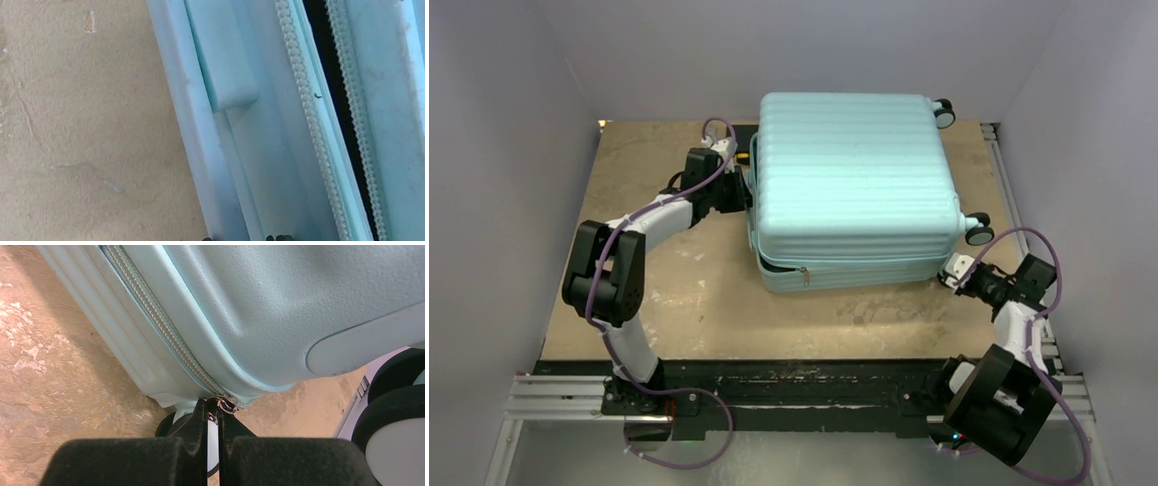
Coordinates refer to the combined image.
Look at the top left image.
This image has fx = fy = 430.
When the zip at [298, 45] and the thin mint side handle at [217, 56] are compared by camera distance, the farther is the thin mint side handle.
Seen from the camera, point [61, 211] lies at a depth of 0.195 meters.
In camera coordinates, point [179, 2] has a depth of 0.120 meters.
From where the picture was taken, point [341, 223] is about 0.099 meters away.
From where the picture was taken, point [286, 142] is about 0.115 meters away.
